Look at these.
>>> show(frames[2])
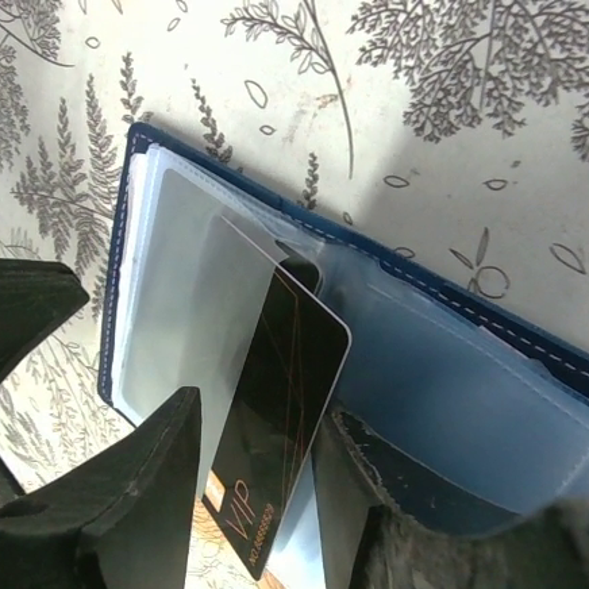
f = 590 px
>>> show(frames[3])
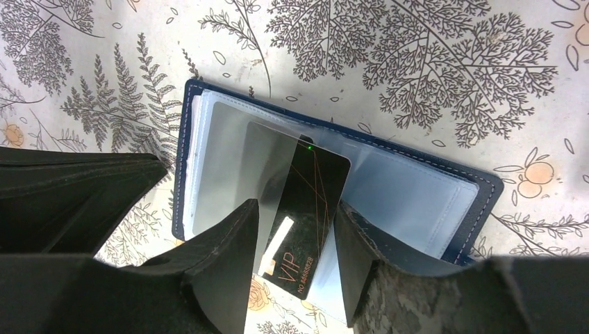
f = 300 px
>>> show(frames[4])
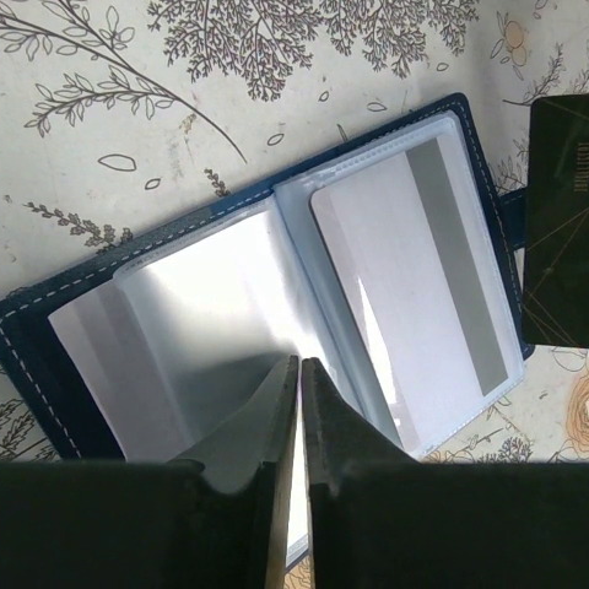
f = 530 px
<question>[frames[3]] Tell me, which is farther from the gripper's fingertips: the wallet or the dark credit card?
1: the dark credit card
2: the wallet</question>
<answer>2</answer>
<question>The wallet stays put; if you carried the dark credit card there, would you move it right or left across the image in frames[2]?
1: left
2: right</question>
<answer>2</answer>
